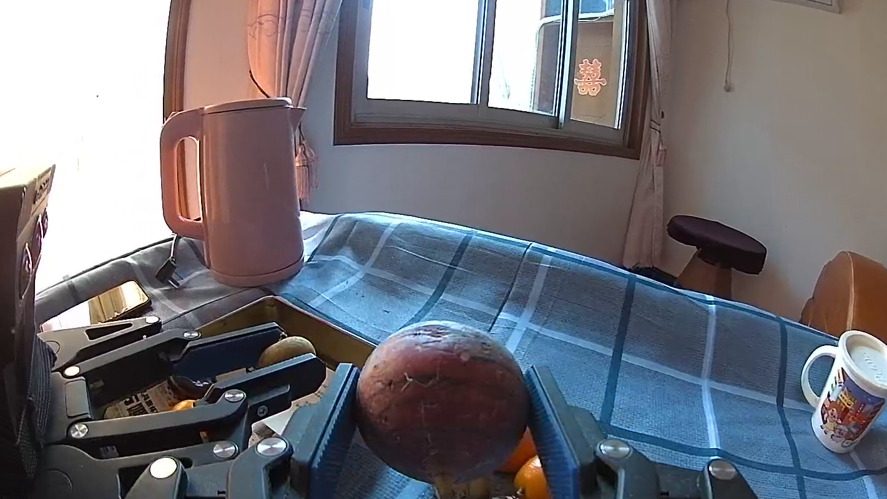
check: width of the large reddish-purple round fruit at pixel column 441, row 391 < 30mm? Return a boolean.
False
Determine whether the large reddish-purple round fruit at pixel column 441, row 391 or the cloth at pixel column 693, row 377 is closer to the camera.
Pretty sure it's the large reddish-purple round fruit.
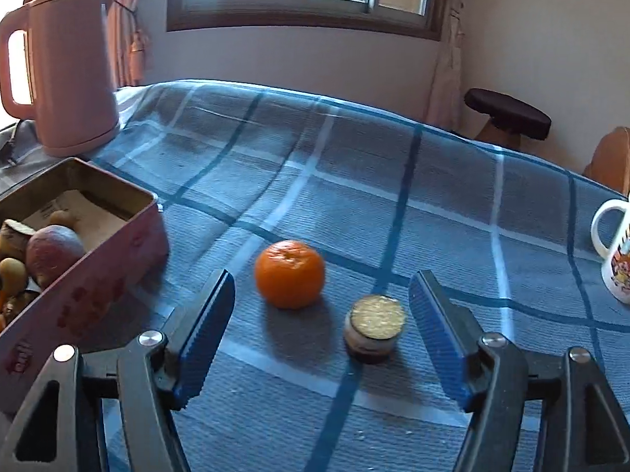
check: width of the small orange at pixel column 289, row 268 < 30mm? Return a boolean.
False
